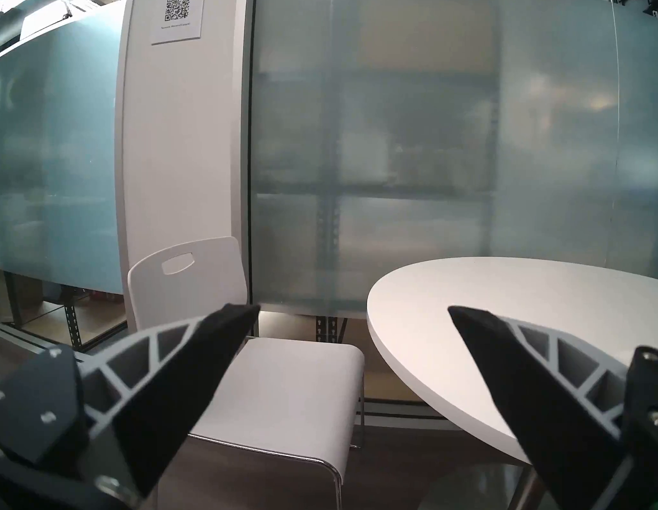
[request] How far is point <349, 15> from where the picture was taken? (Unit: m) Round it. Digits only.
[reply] 0.98
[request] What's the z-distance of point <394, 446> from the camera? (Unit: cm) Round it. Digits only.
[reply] 114
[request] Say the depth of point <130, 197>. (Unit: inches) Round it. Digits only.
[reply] 47
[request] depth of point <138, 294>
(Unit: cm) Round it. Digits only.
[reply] 62
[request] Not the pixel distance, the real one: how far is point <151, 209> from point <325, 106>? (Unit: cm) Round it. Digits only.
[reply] 78
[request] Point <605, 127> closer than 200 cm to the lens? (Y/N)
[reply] Y.
